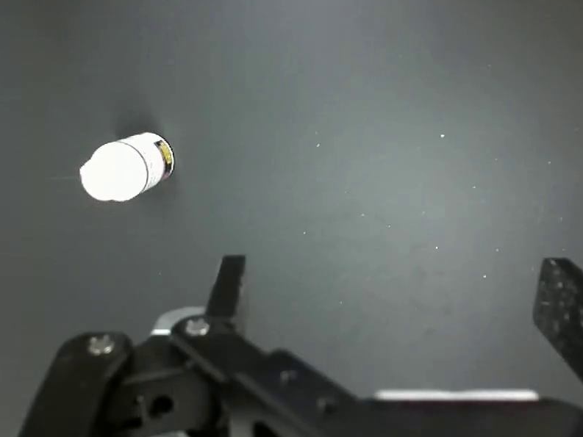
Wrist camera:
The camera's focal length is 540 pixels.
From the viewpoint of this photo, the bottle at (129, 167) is 51.2 centimeters away.
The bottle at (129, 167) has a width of 5.6 centimeters.
